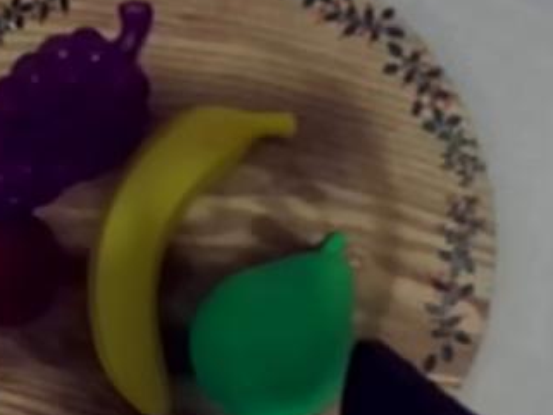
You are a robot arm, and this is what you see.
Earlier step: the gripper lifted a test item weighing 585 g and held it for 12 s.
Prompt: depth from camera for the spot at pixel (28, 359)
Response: 29.0cm

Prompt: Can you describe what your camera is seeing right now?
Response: A banana, a bunch of purple grapes, a green pear-shaped fruit and part of a dark red round item lie on a wood-patterned surface with a leafy border.

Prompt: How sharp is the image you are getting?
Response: Rather blurry and soft.

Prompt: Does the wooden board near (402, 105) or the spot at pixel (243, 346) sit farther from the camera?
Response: the wooden board near (402, 105)

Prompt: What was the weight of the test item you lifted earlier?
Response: 585 g

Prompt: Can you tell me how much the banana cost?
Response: I can't tell its price from a photo.

